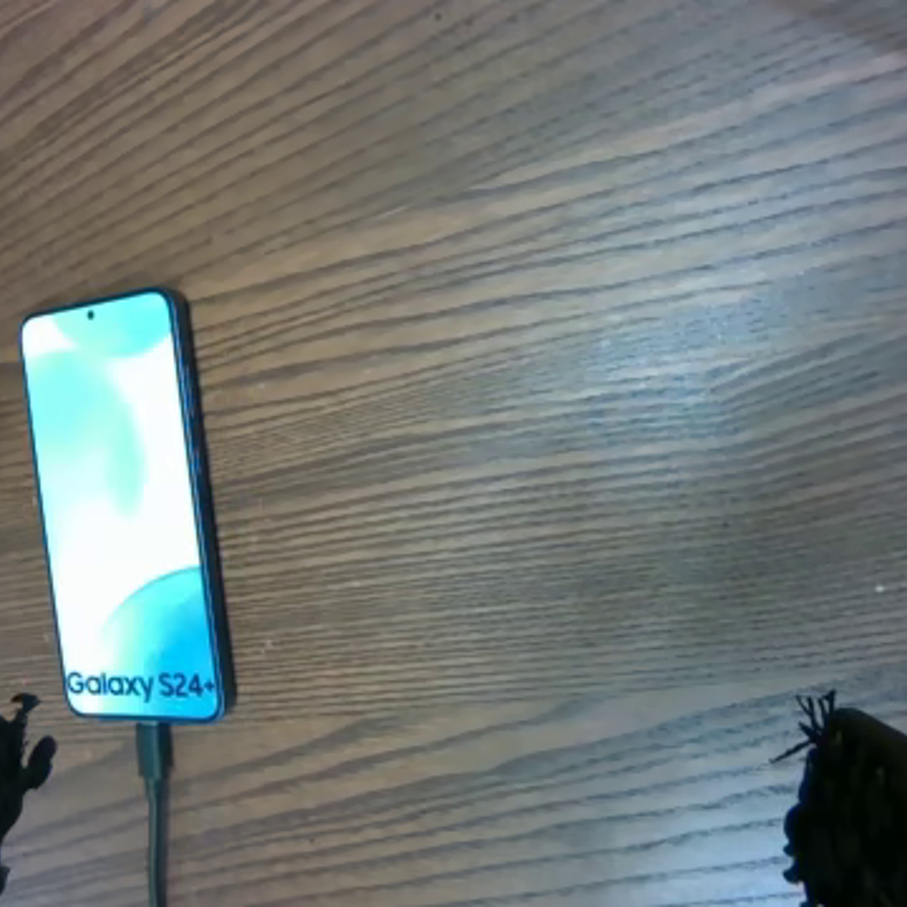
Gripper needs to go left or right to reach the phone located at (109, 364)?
From what I can see, left.

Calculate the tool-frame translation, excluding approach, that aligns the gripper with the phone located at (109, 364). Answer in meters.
It's 0.114 m left and 0.024 m down in the gripper's frame.

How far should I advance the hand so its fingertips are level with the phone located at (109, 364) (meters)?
Roughly 0.212 m ahead of the tips.

